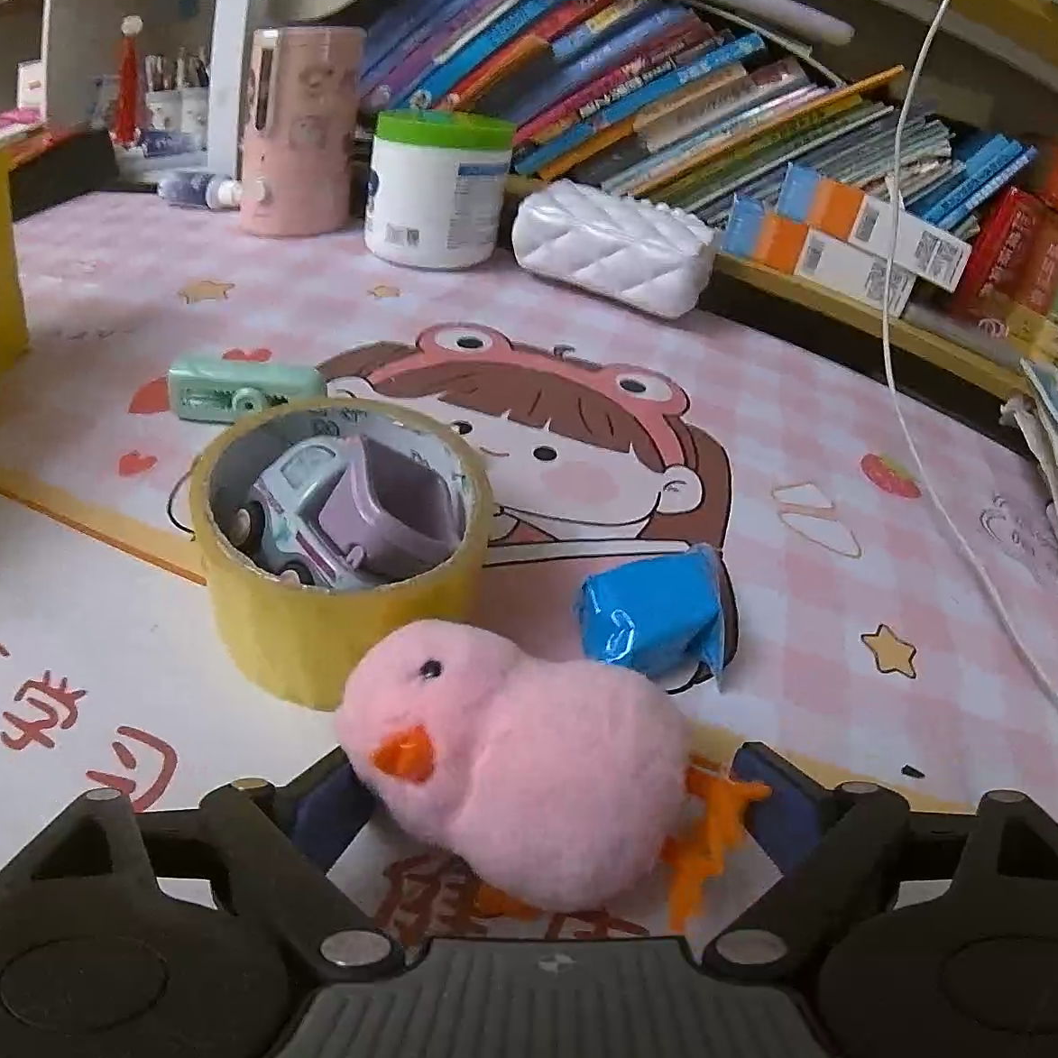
the box at (809, 198) is the destination; in depth from the camera, the pink plush chick goes farther
Which way the tape roll moves to reach the pink plush chick, left or right in the image: right.
Compared with the tape roll, the box at (809, 198) is, in distance from the camera, farther.
For the box at (809, 198) versus the pink plush chick in the camera frame, the vertical direction is up.
